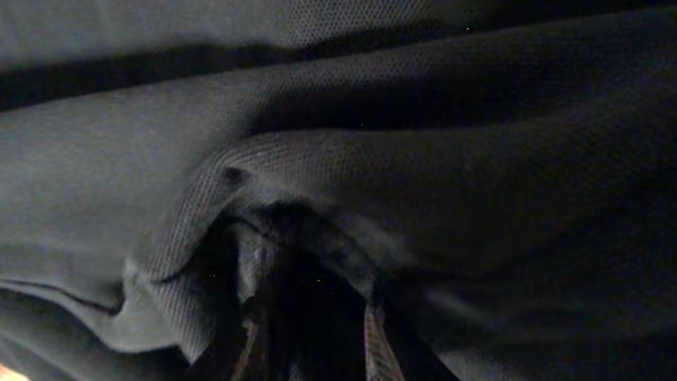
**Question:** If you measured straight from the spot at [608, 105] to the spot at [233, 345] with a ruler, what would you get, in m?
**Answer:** Roughly 0.075 meters.

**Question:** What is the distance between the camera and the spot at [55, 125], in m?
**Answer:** 0.120 meters.

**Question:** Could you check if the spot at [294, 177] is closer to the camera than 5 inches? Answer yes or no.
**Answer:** yes

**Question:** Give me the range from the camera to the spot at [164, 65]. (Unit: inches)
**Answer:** The spot at [164, 65] sits about 4.6 inches away.

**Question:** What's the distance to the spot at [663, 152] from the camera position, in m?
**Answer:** 0.071 meters from the camera.

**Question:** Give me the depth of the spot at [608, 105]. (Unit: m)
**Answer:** The depth is 0.071 meters.

